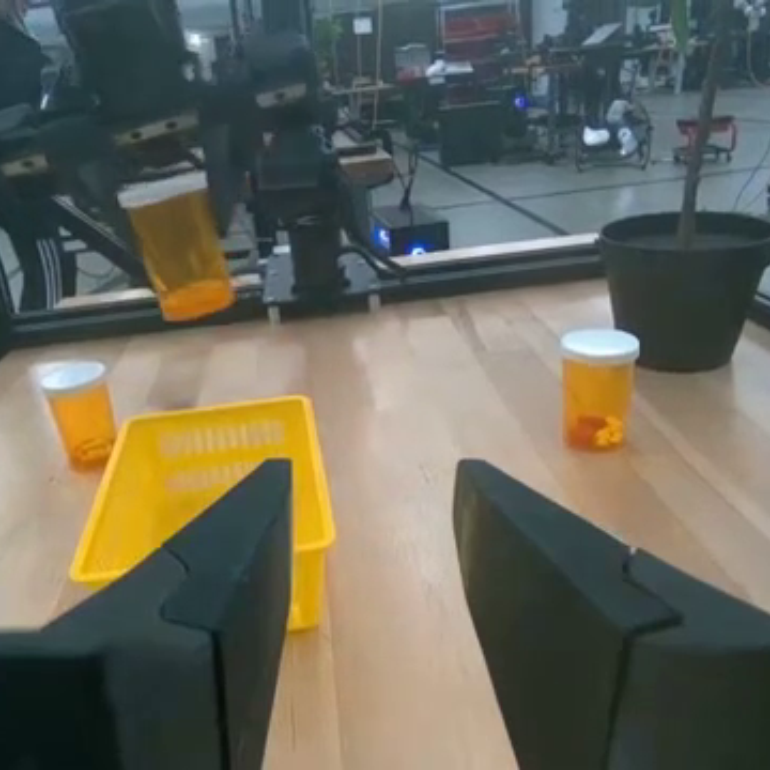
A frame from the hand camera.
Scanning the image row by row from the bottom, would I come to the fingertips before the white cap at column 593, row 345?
Yes.
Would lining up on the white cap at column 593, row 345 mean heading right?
Yes.
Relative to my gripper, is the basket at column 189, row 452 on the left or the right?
Left.
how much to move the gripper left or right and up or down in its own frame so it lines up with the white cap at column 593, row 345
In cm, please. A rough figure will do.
Right 16cm, then down 7cm.
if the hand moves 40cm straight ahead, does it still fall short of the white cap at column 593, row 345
No.
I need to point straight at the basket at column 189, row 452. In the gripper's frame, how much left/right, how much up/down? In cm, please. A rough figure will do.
Left 9cm, then down 13cm.
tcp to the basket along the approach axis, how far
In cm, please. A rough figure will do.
Approx. 28cm.
